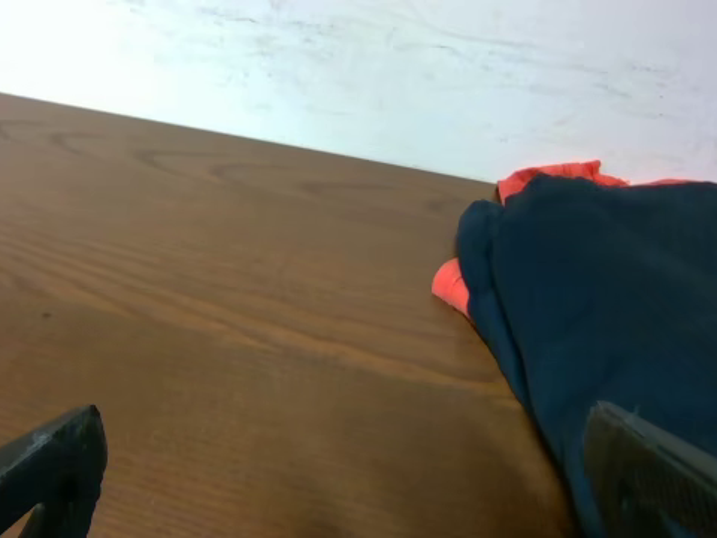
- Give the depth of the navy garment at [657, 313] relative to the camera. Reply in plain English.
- The depth is 308 mm.
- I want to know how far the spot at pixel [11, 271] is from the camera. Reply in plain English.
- It's 346 mm away.
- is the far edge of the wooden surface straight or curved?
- It's straight, running at a slight slant across the frame.
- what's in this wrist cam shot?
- A brown wood-grain surface with dark navy and bright red fabric piled on the right, a whitish surface behind, and dark gripper fingers at the bottom corners.
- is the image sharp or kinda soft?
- It's a bit soft, with fine detail looking smeared.
